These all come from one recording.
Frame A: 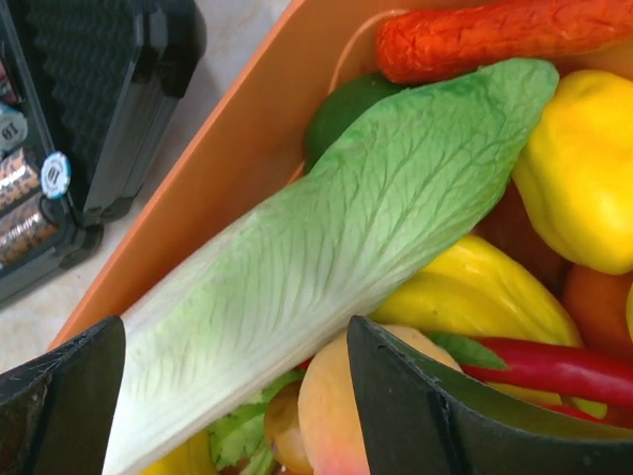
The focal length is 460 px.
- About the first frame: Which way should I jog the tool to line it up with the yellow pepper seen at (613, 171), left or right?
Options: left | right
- right
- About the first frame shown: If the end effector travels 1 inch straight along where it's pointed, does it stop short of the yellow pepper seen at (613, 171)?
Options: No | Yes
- Yes
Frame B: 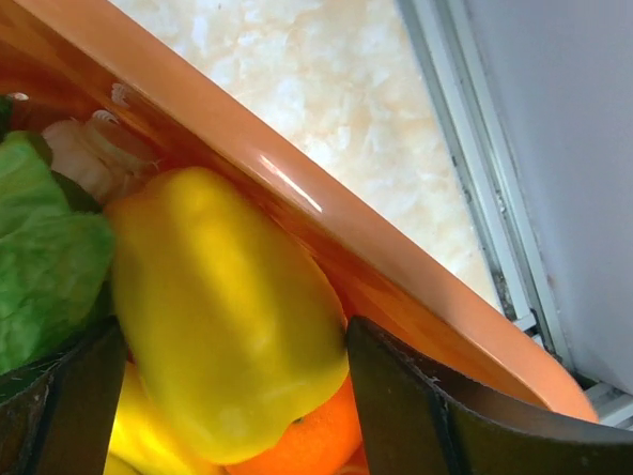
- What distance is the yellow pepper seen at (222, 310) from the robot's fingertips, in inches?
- 0.8 inches.
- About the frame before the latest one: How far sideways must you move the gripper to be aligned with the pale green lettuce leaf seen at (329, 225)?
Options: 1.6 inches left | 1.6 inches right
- 1.6 inches right
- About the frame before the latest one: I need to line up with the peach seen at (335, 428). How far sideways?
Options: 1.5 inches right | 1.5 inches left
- 1.5 inches right
